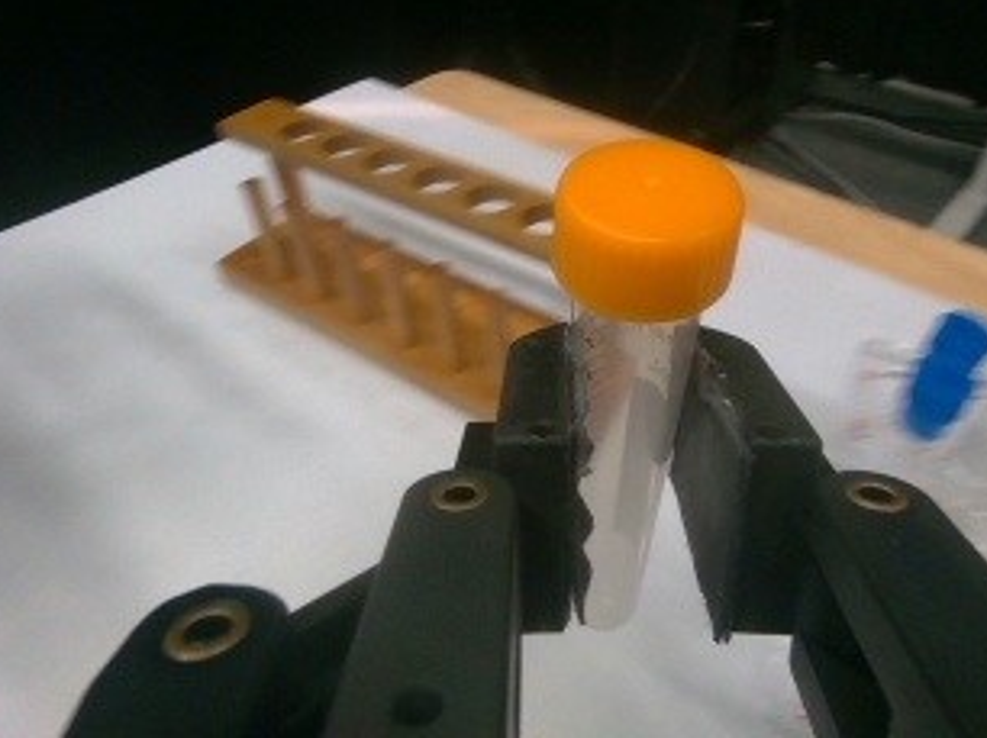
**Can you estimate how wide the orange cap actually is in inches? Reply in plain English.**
The orange cap is roughly 0.7 inches across.

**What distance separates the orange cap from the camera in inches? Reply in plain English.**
In this image, the depth of the orange cap is roughly 2.4 inches.

